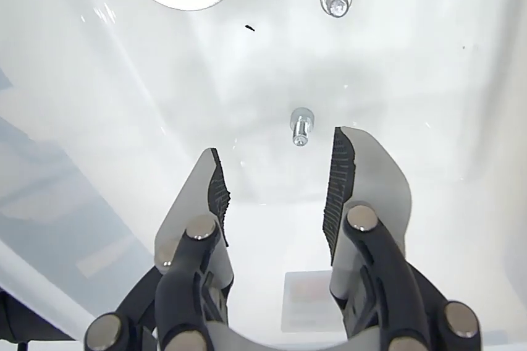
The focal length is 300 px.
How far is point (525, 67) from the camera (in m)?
0.134
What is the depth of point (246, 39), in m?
0.134
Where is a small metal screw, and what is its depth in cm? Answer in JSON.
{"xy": [303, 123], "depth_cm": 15.4}
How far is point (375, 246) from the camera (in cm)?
8.0
